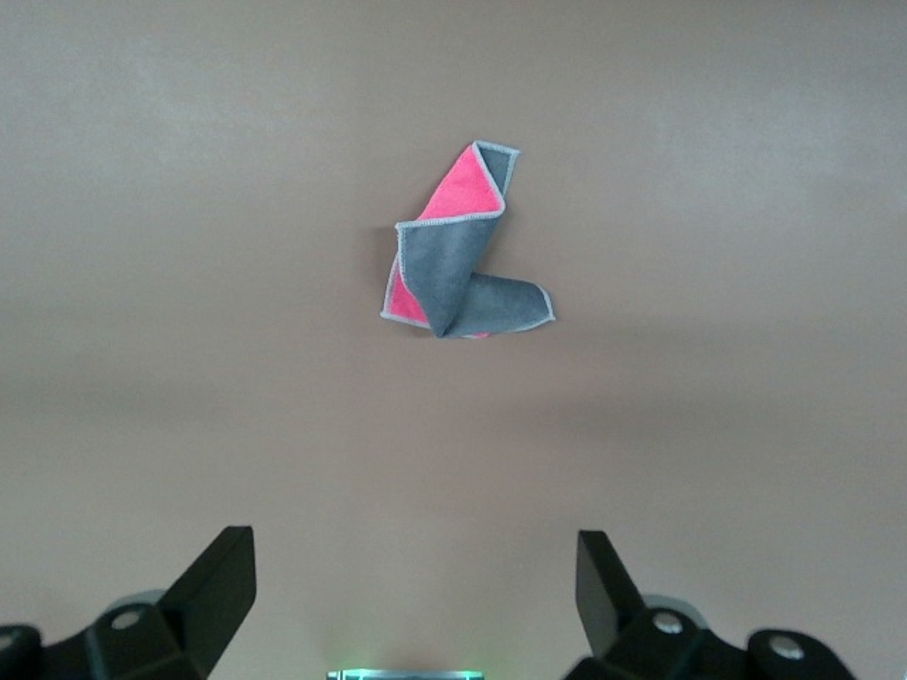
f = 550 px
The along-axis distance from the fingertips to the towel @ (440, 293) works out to 0.356 meters.
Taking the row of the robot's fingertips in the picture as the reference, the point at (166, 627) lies below it.
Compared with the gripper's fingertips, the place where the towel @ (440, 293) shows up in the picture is higher.
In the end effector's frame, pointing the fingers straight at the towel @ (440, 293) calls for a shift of 0.002 meters to the left and 0.064 meters up.
